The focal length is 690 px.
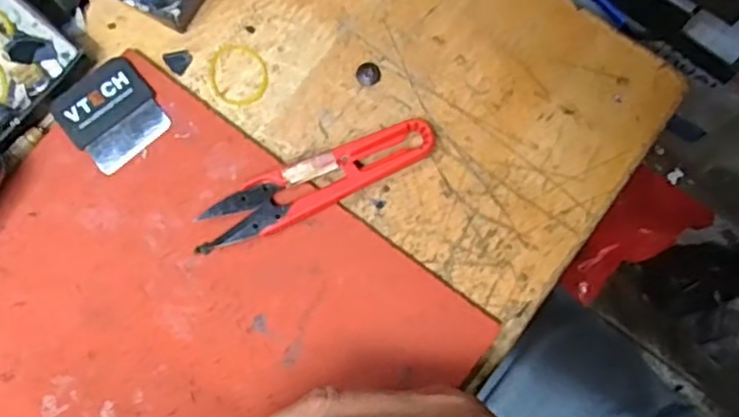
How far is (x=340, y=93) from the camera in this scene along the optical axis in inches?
12.06

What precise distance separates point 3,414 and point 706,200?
0.437 metres

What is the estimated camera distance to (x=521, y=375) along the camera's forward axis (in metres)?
0.471

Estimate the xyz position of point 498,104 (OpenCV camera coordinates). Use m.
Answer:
(0.057, -0.045, 0.304)

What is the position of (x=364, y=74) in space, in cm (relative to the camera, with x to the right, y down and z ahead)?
(-0.2, -5.9, 30.8)

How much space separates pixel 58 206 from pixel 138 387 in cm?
8.4

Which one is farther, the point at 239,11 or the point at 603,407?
the point at 603,407

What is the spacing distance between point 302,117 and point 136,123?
0.071m

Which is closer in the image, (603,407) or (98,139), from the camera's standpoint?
(98,139)

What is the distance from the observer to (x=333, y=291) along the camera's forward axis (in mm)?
284

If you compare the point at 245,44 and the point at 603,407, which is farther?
the point at 603,407

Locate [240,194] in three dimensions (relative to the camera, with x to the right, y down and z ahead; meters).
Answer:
(-0.054, -0.006, 0.288)

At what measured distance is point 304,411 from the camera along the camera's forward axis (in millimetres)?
233

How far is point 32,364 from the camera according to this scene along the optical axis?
27.9cm

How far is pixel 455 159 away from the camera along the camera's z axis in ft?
0.982

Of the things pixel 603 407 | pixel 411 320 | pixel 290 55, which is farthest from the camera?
pixel 603 407

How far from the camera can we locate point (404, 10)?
12.33 inches

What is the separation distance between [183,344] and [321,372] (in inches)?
2.24

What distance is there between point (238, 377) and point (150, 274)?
2.22 inches

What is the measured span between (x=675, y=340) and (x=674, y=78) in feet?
2.012

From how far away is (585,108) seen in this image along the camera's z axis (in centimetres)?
30.3

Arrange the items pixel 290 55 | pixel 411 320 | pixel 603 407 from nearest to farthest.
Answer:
pixel 411 320
pixel 290 55
pixel 603 407

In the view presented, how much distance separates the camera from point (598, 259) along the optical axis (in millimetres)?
776
